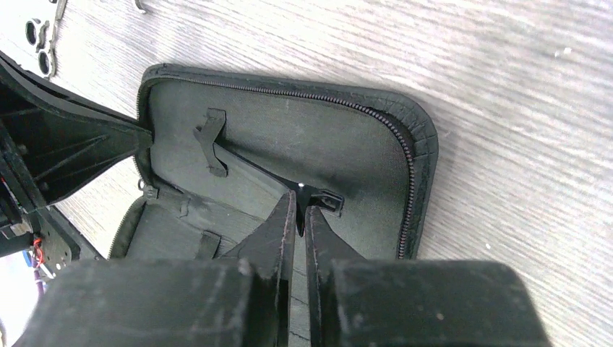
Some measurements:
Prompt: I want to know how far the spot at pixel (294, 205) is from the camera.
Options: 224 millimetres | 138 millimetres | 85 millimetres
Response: 138 millimetres

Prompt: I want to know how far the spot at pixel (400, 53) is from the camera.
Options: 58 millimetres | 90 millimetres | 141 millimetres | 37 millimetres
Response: 141 millimetres

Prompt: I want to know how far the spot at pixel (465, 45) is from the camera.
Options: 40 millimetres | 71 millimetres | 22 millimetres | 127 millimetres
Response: 127 millimetres

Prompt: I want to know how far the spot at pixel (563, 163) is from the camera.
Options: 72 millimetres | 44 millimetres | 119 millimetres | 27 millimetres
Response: 119 millimetres

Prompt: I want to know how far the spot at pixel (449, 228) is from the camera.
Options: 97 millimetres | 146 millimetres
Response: 146 millimetres

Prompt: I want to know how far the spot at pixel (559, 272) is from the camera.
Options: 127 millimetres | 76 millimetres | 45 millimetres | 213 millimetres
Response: 127 millimetres

